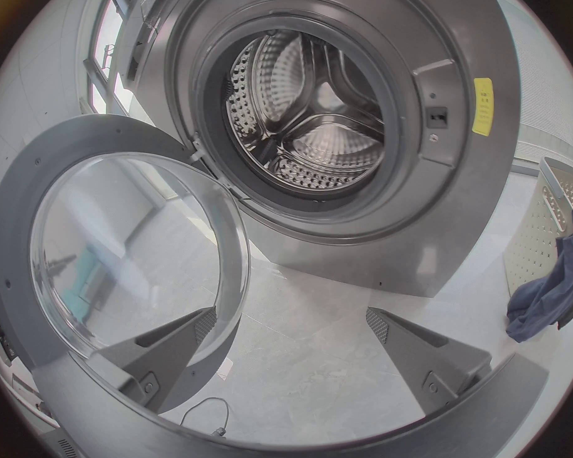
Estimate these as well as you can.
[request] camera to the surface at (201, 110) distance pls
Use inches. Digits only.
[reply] 8.1
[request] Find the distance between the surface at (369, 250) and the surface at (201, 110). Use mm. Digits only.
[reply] 392
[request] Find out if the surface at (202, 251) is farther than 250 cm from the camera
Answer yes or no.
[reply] No.
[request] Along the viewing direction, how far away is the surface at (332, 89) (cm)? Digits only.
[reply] 31.2
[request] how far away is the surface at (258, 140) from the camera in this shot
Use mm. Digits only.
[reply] 493
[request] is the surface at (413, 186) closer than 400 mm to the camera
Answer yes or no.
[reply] Yes.
